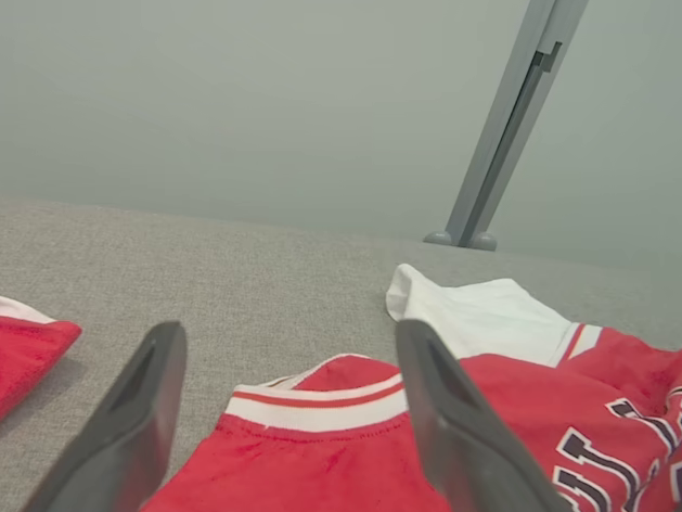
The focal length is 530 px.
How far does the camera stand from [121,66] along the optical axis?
603 millimetres

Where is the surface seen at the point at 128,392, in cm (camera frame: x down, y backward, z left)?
(2.2, -8.4, 3.5)

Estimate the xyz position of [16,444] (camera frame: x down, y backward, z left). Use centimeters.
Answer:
(7.9, -20.7, 13.6)

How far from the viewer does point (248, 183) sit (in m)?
0.70

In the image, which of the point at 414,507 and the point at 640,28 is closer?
the point at 414,507

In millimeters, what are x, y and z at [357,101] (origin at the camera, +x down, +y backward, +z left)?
(-186, -660, -19)

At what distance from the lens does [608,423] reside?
0.773ft

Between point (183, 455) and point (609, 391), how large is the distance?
21.1 centimetres

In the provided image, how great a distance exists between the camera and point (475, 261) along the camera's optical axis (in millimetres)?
453

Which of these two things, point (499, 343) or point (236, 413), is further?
point (499, 343)

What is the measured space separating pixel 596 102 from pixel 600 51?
6.3cm

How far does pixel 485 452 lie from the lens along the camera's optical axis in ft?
0.24

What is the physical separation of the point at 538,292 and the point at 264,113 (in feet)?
1.29

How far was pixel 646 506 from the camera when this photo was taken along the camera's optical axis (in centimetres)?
22.3

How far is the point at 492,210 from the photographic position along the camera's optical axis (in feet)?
2.54

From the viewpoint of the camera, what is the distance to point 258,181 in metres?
0.70

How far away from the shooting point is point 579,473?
221 mm

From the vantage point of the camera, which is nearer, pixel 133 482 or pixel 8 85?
pixel 133 482

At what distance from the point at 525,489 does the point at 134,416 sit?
5.6 centimetres

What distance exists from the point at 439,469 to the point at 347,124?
0.62 metres

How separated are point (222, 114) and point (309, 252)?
31.7cm

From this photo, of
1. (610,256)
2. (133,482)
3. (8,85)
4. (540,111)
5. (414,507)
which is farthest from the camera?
(610,256)

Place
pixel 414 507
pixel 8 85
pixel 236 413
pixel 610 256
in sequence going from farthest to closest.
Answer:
pixel 610 256 > pixel 8 85 > pixel 236 413 > pixel 414 507
